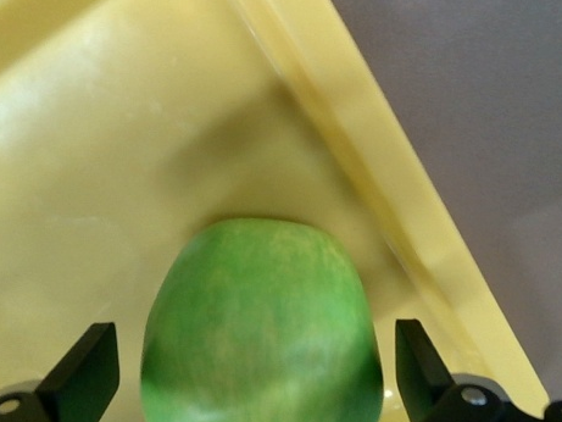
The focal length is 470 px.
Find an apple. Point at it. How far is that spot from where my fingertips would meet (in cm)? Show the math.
Where the fingertips would meet: pixel (256, 329), depth ≈ 16.4 cm
Apple: pixel (259, 357), depth ≈ 12.3 cm
Ahead = object depth - fingertip depth = 12.3 - 16.4 = -4.1 cm
Right of the fingertips ≈ 0.3 cm
Down from the fingertips ≈ -0.7 cm
Total distance = √(ahead² + right² + down²) = √((-4.1)² + 0.3² + (-0.7)²) = 4.2 cm
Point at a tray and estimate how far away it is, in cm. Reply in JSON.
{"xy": [132, 70], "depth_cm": 14.8}
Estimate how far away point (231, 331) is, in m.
0.127
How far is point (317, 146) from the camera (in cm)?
16.0
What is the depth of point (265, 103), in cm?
15.3
